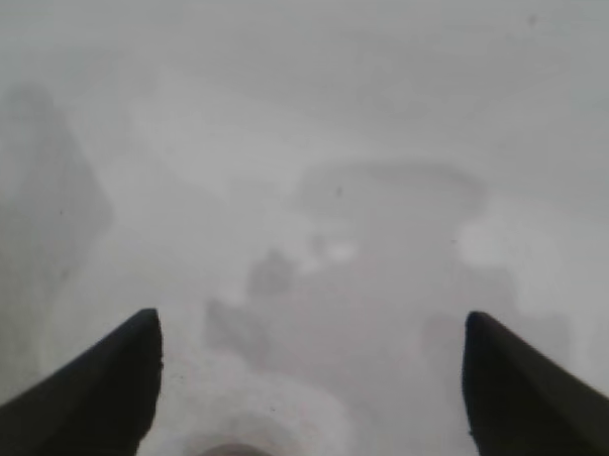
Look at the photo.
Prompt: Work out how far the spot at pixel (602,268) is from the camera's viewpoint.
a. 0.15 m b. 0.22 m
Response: b

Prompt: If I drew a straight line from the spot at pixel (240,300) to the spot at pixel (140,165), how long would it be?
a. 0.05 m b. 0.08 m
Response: b

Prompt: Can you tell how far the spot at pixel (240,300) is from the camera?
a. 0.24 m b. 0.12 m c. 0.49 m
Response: a

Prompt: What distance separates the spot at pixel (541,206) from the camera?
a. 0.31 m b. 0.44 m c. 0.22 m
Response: c

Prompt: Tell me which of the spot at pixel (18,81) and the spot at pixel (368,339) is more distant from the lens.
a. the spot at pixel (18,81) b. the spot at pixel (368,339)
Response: a

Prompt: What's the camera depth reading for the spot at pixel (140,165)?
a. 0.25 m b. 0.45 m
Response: a

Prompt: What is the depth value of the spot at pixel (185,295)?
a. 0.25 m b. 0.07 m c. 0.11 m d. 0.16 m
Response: a

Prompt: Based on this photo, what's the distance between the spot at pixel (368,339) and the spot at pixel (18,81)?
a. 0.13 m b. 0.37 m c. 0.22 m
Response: c

